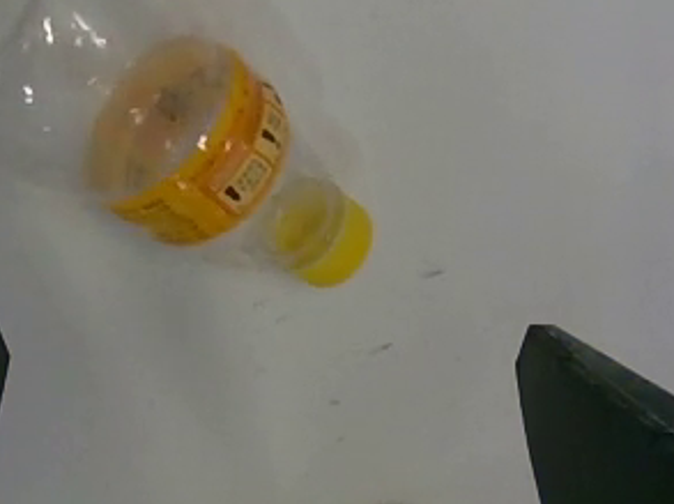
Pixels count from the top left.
Question: In this picture, how far from the camera is pixel 449,238 in cm? Digits only.
Answer: 35.8

Question: Okay, pixel 383,233 versus pixel 83,169: which one's closer to the camera?
Answer: pixel 83,169

Question: Is the distance from the camera to pixel 261,468 greater than the distance to pixel 394,70?
Answer: Yes.

